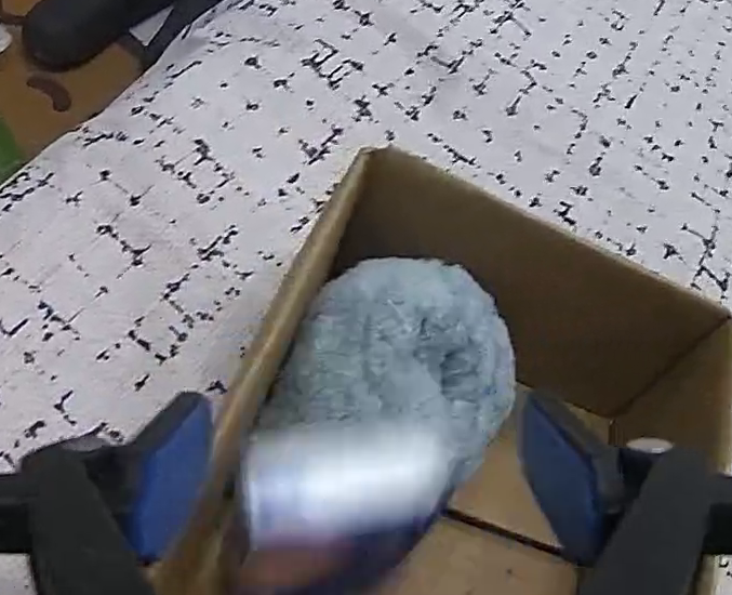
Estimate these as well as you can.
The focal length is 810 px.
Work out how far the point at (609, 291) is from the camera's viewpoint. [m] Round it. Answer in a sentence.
The point at (609, 291) is at a depth of 0.29 m.
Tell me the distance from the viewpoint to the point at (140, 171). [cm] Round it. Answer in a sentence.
Relative to the camera, the point at (140, 171) sits at a depth of 35 cm.
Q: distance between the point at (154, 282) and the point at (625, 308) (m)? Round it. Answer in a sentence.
The estimated distance from the point at (625, 308) to the point at (154, 282) is 0.19 m.
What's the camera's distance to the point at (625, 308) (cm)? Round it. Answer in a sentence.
From the viewpoint of this photo, the point at (625, 308) is 29 cm away.
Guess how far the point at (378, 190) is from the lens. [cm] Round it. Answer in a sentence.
From the viewpoint of this photo, the point at (378, 190) is 29 cm away.
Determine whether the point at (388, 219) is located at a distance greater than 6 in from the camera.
yes
